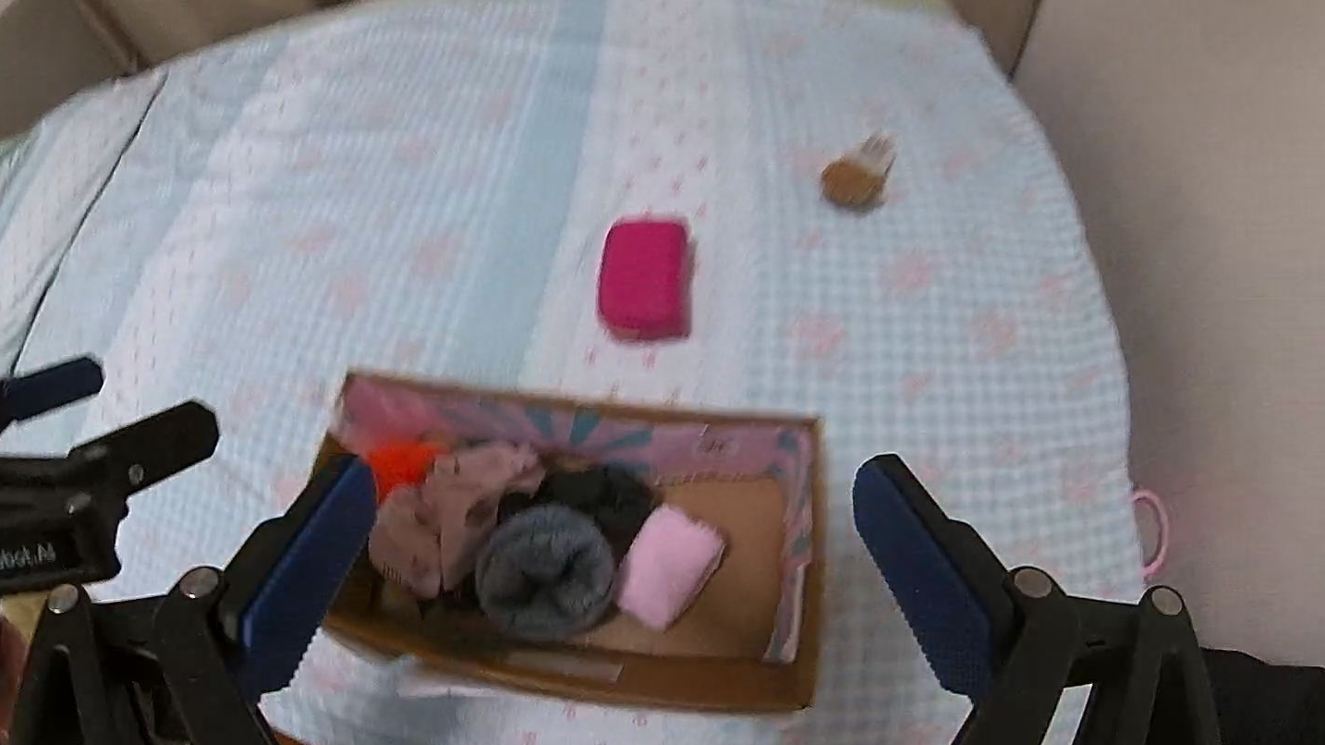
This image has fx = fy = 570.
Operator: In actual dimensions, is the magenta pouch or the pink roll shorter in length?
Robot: The pink roll.
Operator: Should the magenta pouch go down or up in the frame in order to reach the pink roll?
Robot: Down.
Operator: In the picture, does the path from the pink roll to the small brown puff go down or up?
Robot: Up.
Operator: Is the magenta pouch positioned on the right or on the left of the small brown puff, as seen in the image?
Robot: Left.
